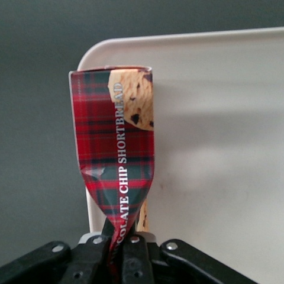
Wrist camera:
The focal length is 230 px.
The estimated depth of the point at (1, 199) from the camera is 22.5 cm.
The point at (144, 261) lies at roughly 9.2 cm from the camera.
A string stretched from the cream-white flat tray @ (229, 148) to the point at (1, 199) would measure 22.9 cm.
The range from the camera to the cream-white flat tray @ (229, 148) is 21.3 cm.
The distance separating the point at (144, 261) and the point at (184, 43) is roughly 17.6 cm.
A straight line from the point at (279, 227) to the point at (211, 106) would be 13.4 cm long.
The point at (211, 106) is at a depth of 20.8 cm.
